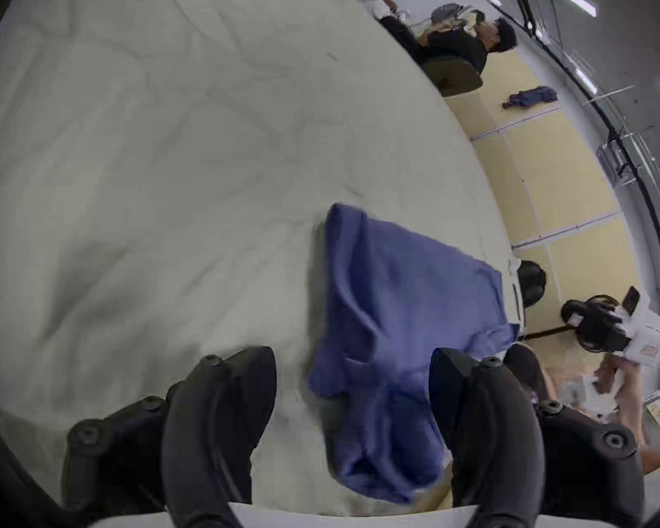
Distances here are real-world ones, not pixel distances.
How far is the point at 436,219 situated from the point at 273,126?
246 mm

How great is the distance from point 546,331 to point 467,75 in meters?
1.778

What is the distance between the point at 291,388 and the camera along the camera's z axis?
10.8 cm

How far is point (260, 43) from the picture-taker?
0.463ft

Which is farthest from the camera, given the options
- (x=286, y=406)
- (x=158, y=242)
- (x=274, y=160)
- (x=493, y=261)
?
(x=493, y=261)

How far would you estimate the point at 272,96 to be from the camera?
0.141m

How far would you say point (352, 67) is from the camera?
248 millimetres

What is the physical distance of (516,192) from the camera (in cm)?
136.4

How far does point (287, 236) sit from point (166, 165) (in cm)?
7.2

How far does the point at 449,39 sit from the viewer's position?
82.5cm

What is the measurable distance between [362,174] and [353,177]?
0.016 metres

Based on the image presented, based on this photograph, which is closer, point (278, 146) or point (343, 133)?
point (278, 146)

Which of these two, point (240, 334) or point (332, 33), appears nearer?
point (240, 334)

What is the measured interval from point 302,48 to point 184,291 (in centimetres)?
24.8

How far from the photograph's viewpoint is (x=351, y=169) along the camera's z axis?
0.187 meters

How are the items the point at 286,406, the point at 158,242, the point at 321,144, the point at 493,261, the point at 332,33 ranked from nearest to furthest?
1. the point at 158,242
2. the point at 286,406
3. the point at 321,144
4. the point at 332,33
5. the point at 493,261

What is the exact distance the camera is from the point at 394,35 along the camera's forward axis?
1087 millimetres

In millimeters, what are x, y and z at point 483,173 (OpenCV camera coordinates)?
(863, -504, 1104)

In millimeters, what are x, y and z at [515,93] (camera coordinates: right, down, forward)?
(1592, -1478, 1301)

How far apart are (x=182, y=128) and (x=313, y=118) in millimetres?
106

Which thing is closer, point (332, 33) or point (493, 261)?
point (332, 33)

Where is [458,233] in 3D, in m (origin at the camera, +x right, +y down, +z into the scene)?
(0.213, -0.048, 0.361)

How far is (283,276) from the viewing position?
12.2cm
